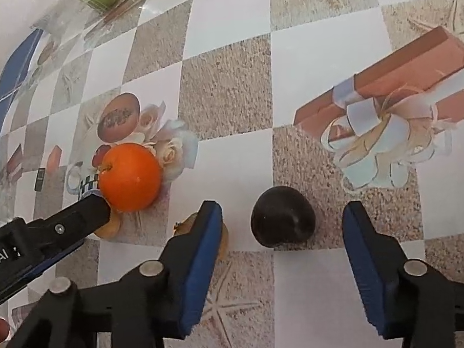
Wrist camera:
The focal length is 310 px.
Operator: With pixel rows counted downward from the top edge, which has the smaller row number, the dark plum or the orange located at (x=130, y=169)?
Robot: The orange
Operator: To drag the dark plum away from the orange located at (x=130, y=169), should I pull it leftward in the picture?
Robot: No
Operator: From the camera's view, does putting your hand on the right side of the dark plum and pushing move the dark plum toward the orange located at (x=130, y=169)?
Robot: Yes
Operator: For a loop over y counting down from height-1 in top-left-origin pixel coordinates, which is reached first, the orange located at (x=130, y=169) or the dark plum?
Robot: The dark plum
